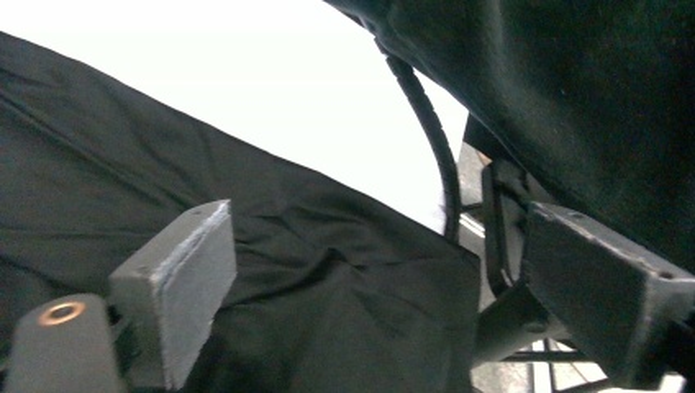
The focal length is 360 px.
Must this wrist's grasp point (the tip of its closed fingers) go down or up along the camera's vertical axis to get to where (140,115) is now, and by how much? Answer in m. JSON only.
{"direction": "up", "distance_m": 0.046}

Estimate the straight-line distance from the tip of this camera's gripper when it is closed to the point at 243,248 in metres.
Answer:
0.073

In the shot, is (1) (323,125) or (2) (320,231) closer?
(2) (320,231)

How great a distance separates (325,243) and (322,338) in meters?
0.046

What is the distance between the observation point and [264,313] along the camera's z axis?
0.147 meters

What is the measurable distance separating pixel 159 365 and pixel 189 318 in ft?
0.036

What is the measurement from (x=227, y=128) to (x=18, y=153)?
0.085 meters

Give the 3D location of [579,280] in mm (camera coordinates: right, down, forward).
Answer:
(51, 18, 77)

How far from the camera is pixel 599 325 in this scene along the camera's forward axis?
2.83 inches

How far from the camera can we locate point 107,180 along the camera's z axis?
145mm

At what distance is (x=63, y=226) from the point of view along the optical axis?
0.130 metres

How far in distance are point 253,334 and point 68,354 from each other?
0.100 m

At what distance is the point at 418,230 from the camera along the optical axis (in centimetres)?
21.0

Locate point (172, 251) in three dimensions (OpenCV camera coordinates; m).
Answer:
(-0.034, 0.011, 0.069)

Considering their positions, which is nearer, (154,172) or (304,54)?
(154,172)

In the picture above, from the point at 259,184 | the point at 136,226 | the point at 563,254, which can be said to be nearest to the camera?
the point at 563,254

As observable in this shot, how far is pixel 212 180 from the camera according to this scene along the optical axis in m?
0.168

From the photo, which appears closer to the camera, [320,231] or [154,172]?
[154,172]

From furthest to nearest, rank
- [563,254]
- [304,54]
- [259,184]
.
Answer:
[304,54] > [259,184] > [563,254]

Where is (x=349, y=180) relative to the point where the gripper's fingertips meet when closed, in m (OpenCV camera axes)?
(-0.008, -0.017, 0.098)

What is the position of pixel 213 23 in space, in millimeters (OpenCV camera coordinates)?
(-87, -112, 229)

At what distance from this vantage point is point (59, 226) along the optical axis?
0.425 feet

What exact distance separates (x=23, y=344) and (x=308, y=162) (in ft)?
0.533

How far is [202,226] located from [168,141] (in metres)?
0.106

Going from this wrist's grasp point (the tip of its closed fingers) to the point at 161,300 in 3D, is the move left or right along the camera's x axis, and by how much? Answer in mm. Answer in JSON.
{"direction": "left", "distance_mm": 42}

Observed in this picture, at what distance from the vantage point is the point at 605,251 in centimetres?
7.0

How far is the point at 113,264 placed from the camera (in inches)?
5.17
